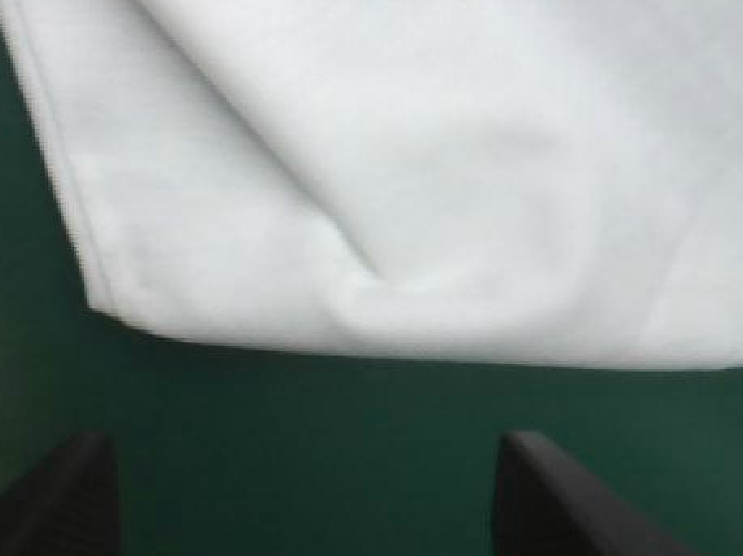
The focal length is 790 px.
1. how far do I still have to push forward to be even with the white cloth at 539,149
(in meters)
0.076
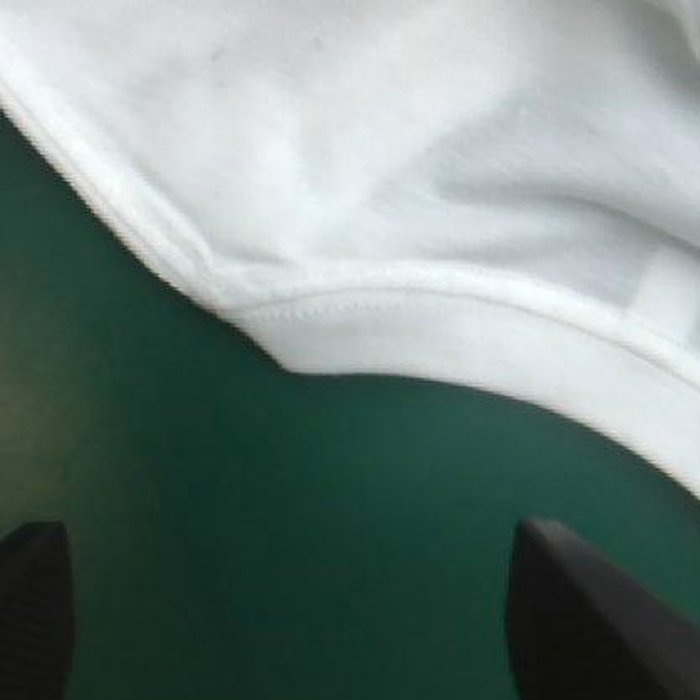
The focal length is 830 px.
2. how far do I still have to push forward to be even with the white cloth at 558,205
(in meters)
0.071
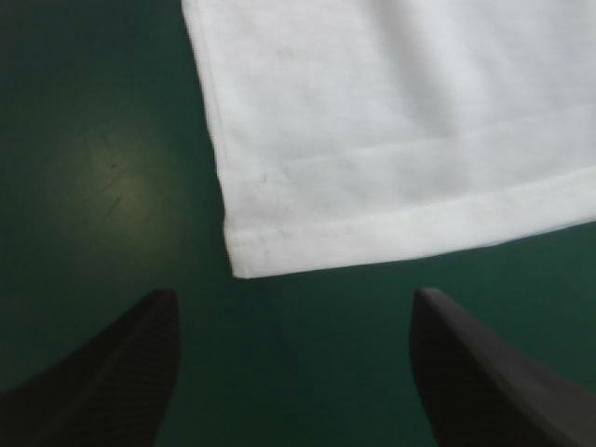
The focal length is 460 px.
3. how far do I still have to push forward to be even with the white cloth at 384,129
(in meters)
0.081
